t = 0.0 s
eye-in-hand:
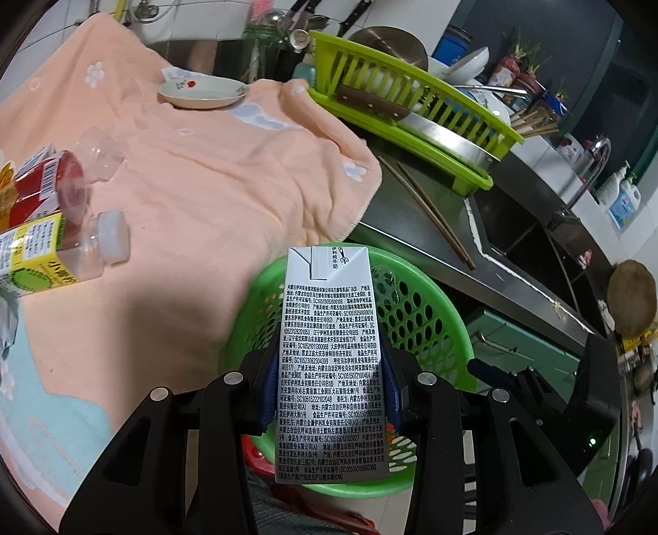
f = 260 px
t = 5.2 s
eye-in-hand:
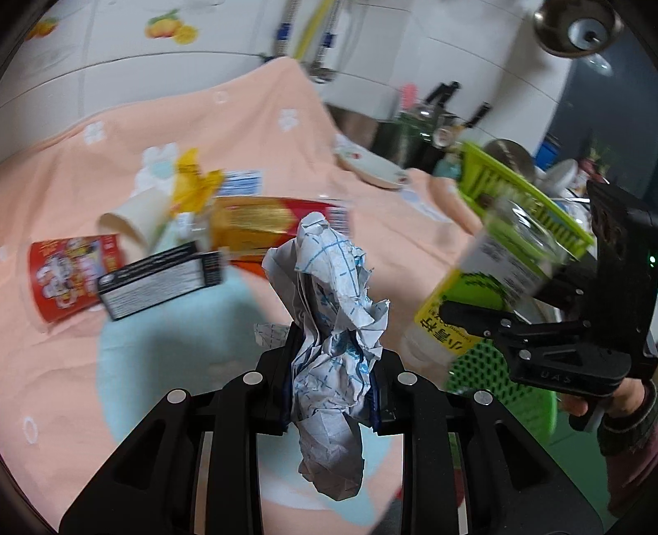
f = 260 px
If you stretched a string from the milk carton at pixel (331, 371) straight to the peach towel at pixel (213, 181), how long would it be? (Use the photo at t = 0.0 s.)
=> A string stretched from the milk carton at pixel (331, 371) to the peach towel at pixel (213, 181) would measure 0.228 meters.
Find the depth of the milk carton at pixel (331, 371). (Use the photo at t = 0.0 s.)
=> From where the picture was taken, the milk carton at pixel (331, 371) is about 0.096 meters away.
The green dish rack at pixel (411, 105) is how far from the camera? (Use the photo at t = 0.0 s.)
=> The camera's distance to the green dish rack at pixel (411, 105) comes out to 0.348 meters.
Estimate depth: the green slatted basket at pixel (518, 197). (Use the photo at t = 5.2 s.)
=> The camera's distance to the green slatted basket at pixel (518, 197) comes out to 0.435 meters.
